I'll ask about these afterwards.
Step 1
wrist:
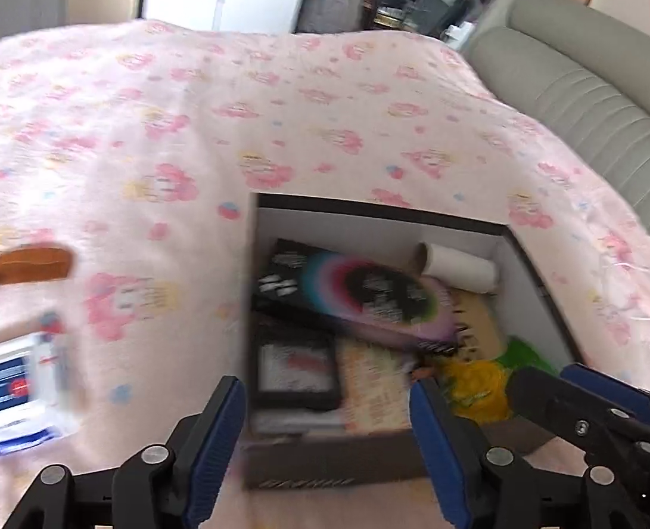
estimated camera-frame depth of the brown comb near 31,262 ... 31.0 cm
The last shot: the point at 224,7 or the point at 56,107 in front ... the point at 56,107
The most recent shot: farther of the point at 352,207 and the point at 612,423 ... the point at 352,207
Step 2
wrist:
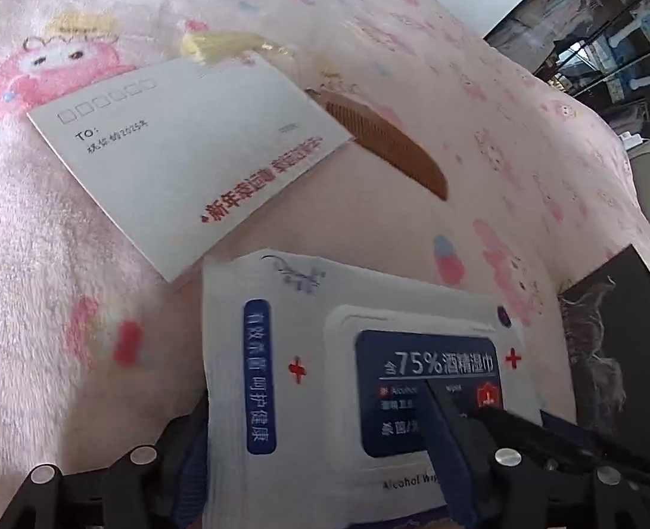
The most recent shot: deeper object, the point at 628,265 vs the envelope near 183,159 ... the point at 628,265
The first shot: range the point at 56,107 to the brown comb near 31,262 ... 42.9 cm
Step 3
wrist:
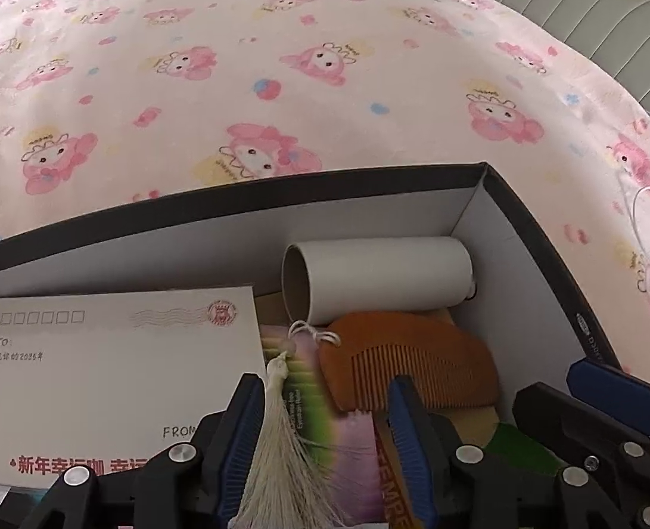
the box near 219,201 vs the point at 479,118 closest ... the box near 219,201
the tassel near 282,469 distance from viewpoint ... 11.7 cm
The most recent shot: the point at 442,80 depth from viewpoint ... 33.4 cm
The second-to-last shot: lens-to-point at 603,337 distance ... 25.7 cm
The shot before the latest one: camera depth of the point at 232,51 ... 17.9 cm
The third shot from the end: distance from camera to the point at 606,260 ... 49.0 cm
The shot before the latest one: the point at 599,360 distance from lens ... 24.9 cm
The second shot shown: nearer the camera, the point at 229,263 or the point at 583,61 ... the point at 229,263
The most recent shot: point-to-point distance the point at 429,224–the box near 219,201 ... 11.4 cm
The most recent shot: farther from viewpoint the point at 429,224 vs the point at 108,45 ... the point at 108,45
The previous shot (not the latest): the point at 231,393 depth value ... 9.2 cm
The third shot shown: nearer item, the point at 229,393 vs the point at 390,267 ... the point at 229,393
